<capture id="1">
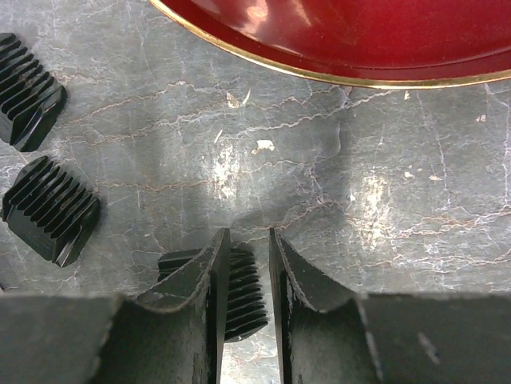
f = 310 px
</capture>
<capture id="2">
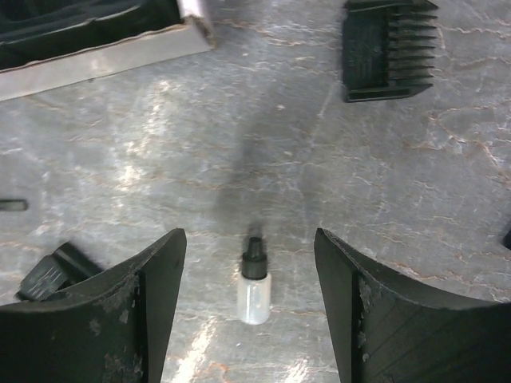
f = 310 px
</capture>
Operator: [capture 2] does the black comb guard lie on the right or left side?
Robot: right
